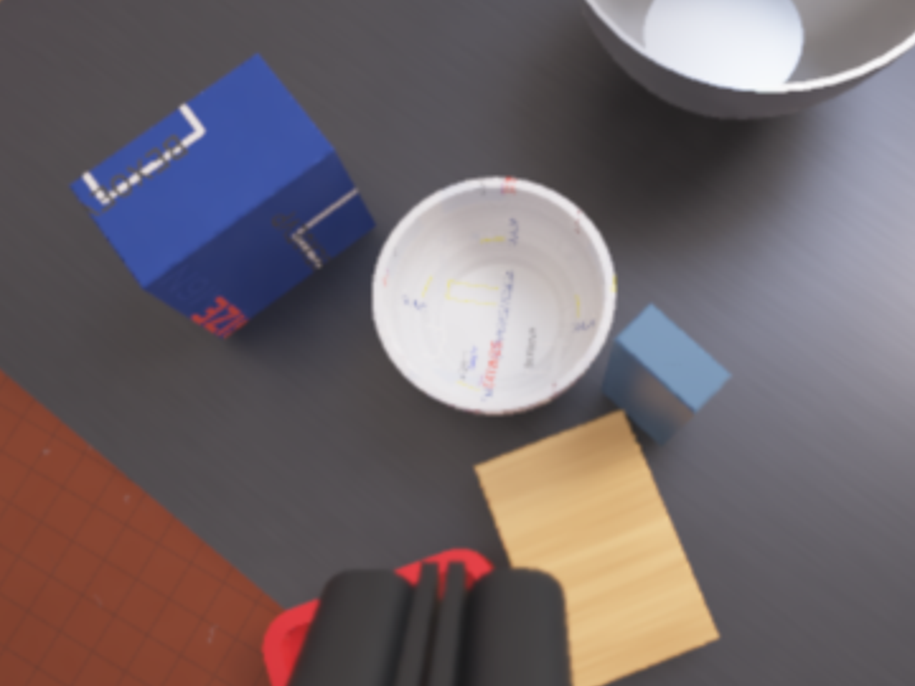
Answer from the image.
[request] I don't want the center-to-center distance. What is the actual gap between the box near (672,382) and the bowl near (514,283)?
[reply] 0.006 m
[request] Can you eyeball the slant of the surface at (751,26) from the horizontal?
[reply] 0°
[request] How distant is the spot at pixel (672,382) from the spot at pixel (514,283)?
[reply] 0.102 m
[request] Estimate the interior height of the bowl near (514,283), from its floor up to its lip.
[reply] 0.033 m
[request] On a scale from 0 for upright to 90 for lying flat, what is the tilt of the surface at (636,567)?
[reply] 90°
